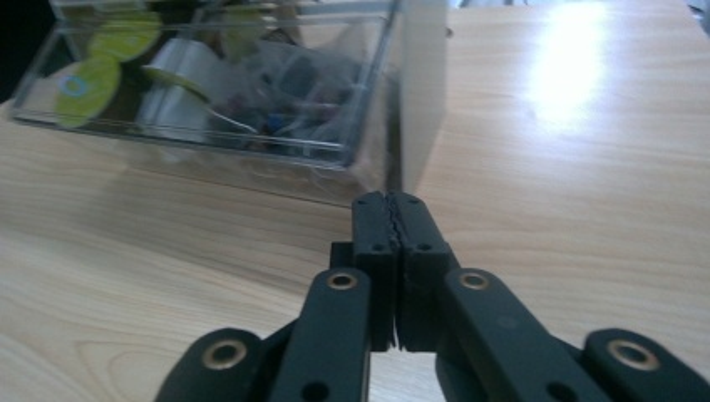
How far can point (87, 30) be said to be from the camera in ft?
0.868

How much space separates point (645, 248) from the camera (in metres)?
0.186

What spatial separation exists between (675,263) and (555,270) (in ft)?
0.184

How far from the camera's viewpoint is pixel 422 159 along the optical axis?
0.823 ft

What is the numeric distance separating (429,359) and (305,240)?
103 millimetres

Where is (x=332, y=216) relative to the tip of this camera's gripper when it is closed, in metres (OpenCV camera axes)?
(-0.023, 0.002, 0.128)

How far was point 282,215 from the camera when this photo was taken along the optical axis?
24.9cm

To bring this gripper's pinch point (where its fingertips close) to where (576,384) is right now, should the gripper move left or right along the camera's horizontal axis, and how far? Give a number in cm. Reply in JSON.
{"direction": "right", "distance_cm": 2.0}

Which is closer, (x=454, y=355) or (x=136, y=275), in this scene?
(x=454, y=355)

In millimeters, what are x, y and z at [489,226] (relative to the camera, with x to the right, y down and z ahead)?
(80, 15, 213)

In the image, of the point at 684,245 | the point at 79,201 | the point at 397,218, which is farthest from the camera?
the point at 79,201

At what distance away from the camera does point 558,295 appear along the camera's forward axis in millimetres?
177

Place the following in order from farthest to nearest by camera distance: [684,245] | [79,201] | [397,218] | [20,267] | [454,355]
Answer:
[79,201] > [20,267] > [684,245] > [397,218] > [454,355]

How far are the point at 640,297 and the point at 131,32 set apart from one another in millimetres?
339

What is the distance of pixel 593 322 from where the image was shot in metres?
0.165

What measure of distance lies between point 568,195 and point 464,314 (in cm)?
19.3

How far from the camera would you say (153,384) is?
0.179 m

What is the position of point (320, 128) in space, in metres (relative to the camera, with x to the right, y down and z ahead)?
(-0.018, -0.040, 0.197)

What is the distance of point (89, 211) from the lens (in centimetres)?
29.0

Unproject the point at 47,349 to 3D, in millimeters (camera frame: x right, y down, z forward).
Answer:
(-173, 83, 204)

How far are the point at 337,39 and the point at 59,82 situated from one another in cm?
20.5

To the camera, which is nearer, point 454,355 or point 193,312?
point 454,355

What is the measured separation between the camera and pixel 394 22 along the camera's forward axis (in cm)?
17.1

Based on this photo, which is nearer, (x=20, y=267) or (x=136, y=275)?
(x=136, y=275)

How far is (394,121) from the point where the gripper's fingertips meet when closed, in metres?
0.098

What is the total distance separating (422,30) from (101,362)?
255 millimetres

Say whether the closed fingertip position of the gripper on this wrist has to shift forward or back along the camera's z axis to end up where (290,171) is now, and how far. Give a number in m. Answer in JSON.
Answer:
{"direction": "forward", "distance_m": 0.090}
